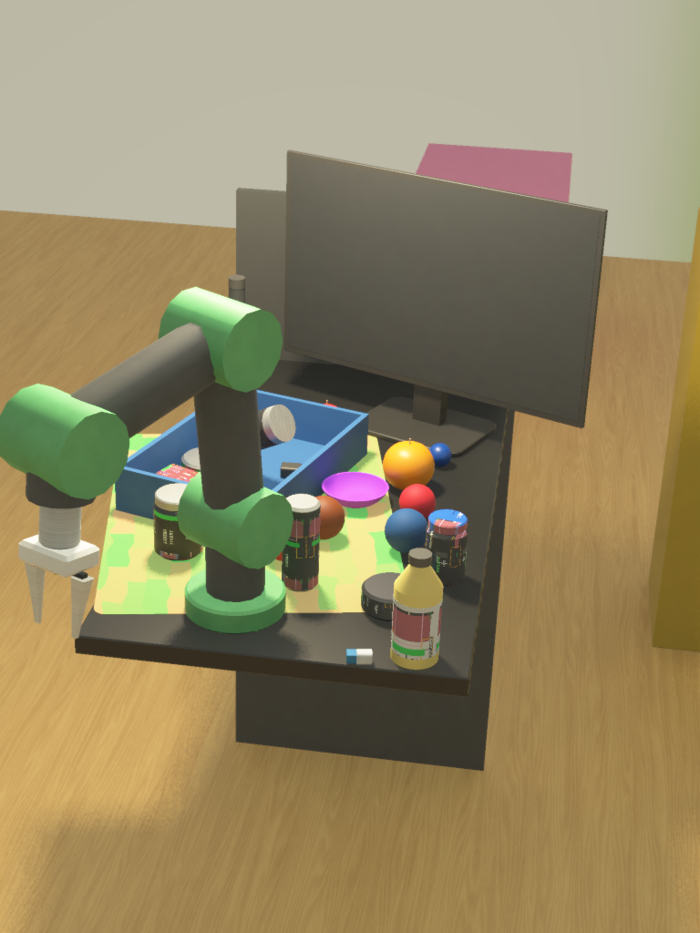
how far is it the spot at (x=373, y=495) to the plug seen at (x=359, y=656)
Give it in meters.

about 0.49 m

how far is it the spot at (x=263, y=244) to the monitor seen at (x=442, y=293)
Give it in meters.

about 0.46 m

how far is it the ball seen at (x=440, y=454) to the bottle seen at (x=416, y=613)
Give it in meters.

about 0.62 m

